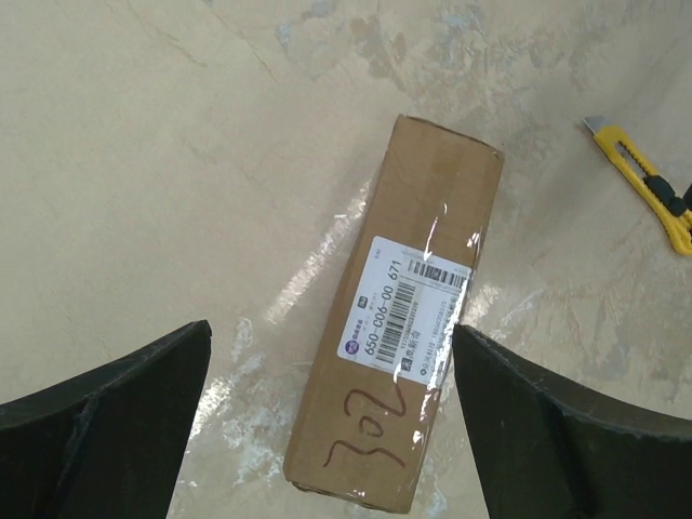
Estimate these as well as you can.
**Question:** Are the gripper fingertips closer than 5 cm to the cardboard box at (371, 399)?
(A) Yes (B) No
**Answer:** (B)

**Question:** How much reach is still needed along the approach axis to get level with the yellow utility knife at (671, 210)?
(A) 5.4 cm (B) 9.8 cm (C) 17.8 cm
**Answer:** (C)

**Question:** How far left or right should I steer the arm to line up with the yellow utility knife at (671, 210)?
(A) left 27.2 cm (B) right 27.2 cm
**Answer:** (B)

